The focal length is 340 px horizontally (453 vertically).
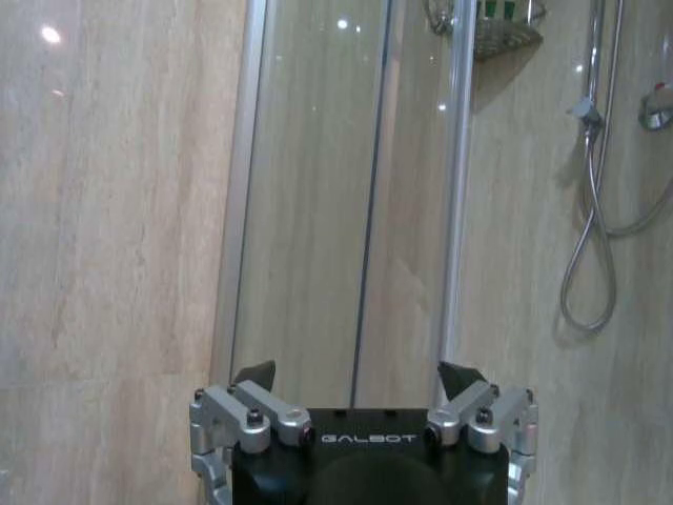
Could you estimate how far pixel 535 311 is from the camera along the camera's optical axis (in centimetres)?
101.7

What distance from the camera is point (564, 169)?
1.01 meters

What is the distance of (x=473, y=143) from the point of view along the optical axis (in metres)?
1.23

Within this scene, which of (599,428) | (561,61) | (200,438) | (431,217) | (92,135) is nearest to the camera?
(200,438)

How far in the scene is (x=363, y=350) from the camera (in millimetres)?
418

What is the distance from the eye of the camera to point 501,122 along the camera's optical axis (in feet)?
3.83

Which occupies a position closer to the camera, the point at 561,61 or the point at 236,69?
the point at 236,69

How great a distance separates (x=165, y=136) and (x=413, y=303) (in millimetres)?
514

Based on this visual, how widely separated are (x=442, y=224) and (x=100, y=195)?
55.4cm

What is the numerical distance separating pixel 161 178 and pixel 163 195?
0.076ft

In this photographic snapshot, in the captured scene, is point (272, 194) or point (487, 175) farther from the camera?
point (487, 175)

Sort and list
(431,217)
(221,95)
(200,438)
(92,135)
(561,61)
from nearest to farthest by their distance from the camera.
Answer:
(200,438), (431,217), (92,135), (221,95), (561,61)

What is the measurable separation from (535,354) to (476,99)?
685mm

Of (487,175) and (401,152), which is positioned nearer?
(401,152)

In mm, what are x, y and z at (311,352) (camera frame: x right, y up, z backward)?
(-43, -103, -492)

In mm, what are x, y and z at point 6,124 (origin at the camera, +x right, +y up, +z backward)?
(-491, 144, -501)

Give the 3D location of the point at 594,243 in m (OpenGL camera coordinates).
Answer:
(0.690, 0.027, -0.934)

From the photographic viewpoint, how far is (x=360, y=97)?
46.1 centimetres

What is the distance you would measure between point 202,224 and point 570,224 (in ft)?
3.21

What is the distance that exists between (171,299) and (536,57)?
118.7cm

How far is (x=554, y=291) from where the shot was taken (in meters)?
0.99

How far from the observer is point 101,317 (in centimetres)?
58.3

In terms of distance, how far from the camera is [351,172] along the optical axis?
460 millimetres
